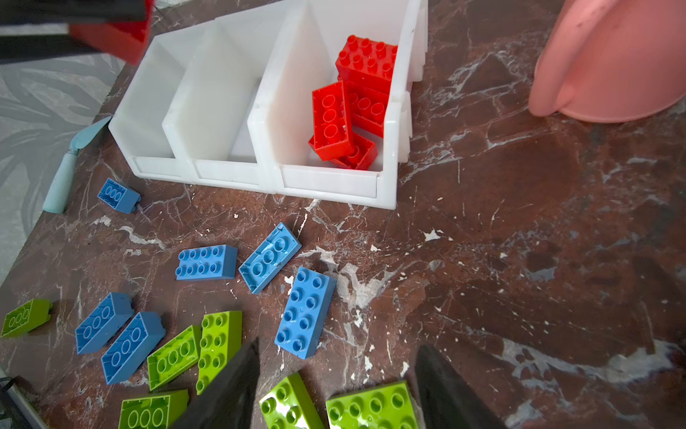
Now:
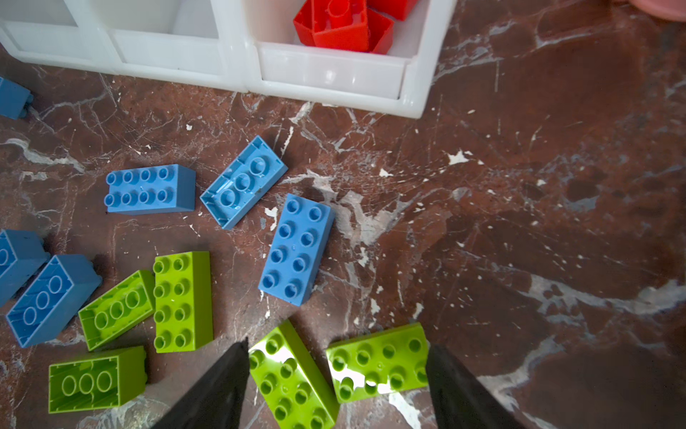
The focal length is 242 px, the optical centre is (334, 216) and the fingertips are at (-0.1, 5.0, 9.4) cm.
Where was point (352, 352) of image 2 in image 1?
[346, 404]
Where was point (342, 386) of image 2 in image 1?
out of view
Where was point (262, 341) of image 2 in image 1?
[275, 389]
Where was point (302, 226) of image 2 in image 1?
[308, 292]
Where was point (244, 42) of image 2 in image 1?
[273, 166]
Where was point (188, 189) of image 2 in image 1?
[231, 262]
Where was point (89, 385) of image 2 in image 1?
[147, 420]
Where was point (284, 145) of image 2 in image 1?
[300, 227]
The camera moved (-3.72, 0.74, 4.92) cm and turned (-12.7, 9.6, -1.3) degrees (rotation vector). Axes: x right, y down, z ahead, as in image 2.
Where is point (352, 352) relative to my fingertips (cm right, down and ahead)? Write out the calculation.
In image 1: (346, 404)
Lens distortion: small
Corrected for the turn = (346, 404) rotated by (12.7, -9.6, 1.3) degrees = (303, 330)
Shift in x = 303 - 352 = -49 px
Pixels from centre = 303 - 334 = -31 px
Depth = (focal length * move right - pixels from centre * move ahead) / shift = (242 * (-3.72) - (-31) * 4.92) / (-49) = (-900.24 - (-152.52)) / (-49) = -747.72 / (-49) = 15.3 cm
Right of the camera ≈ 1.2 cm
Down from the camera ≈ 8.1 cm
Offset = (right, down, depth) - fingertips = (1.2, 8.1, 15.3) - (-0.1, 5.0, 9.4) = (1.3, 3.1, 5.9) cm
Is that point where the fingertips would close? no
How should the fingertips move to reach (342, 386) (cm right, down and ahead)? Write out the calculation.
In image 1: out of view, so can't triangulate
Depth by eye ≈ 15.0 cm
Right of the camera ≈ 0.6 cm
Down from the camera ≈ 9.9 cm
Offset = (right, down, depth) - fingertips = (0.6, 9.9, 15.0) - (-0.1, 5.0, 9.4) = (0.7, 4.9, 5.6) cm
Is that point where the fingertips would close? no
